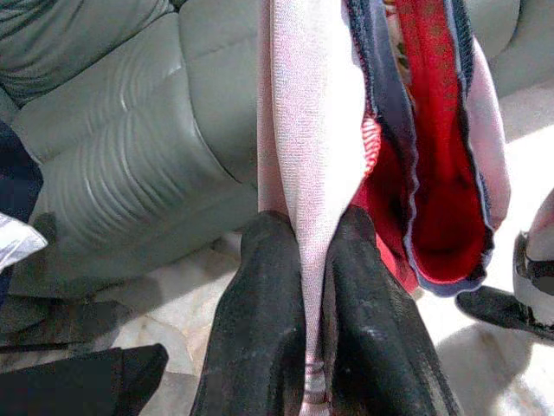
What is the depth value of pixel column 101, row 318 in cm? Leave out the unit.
100.9

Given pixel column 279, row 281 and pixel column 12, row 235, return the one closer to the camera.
pixel column 279, row 281

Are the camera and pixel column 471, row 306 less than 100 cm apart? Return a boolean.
True

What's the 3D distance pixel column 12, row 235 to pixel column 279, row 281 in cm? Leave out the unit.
52.1

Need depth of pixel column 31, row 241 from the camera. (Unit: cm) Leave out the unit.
46.8

